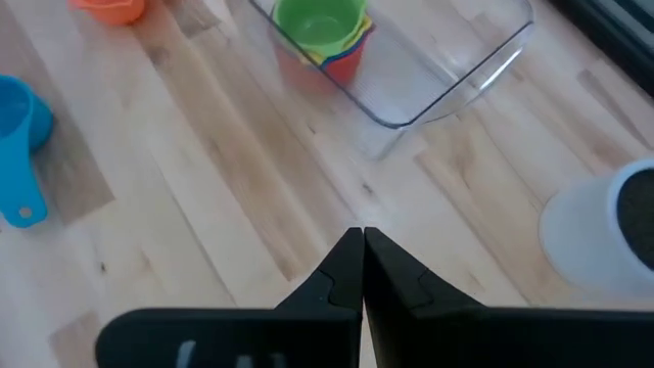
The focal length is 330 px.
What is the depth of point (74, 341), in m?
0.258
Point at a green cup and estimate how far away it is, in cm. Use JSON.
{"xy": [321, 21], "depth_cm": 28.2}
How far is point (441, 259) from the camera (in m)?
0.286
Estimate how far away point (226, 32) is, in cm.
34.7
